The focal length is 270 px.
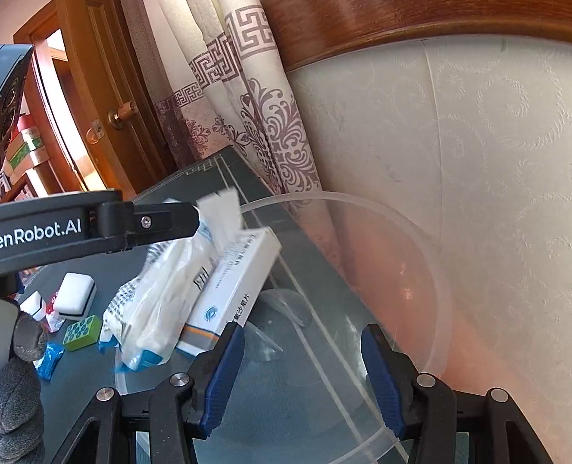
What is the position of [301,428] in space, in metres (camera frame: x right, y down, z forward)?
(0.007, 0.103, 0.112)

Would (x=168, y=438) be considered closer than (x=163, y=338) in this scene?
Yes

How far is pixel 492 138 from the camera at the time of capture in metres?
0.076

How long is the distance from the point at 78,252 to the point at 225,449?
12.7 cm

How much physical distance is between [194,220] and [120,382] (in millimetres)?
118

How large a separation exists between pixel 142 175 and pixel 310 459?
0.816 metres

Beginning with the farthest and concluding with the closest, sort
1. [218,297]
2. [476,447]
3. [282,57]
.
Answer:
[282,57] > [218,297] > [476,447]

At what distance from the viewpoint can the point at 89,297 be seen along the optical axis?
0.889 ft

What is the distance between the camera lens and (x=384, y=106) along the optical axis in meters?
0.136

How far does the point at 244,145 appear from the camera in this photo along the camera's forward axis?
37.0cm

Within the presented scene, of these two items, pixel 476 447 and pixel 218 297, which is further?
pixel 218 297

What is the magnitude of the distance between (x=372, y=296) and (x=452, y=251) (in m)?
0.061

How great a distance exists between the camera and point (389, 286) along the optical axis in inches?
6.35

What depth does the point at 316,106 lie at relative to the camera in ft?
0.717

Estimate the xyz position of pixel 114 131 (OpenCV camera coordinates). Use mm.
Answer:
(-481, -294, 595)

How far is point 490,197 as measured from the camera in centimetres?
9.0

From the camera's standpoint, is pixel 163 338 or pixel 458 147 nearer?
pixel 458 147

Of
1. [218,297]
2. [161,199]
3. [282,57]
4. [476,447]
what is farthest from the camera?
[161,199]

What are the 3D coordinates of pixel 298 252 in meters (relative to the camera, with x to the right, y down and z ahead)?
(0.010, 0.018, 0.226)

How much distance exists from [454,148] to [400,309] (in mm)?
97

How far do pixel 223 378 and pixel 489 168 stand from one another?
134 millimetres

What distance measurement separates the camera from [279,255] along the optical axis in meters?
0.231

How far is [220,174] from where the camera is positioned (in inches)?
18.19
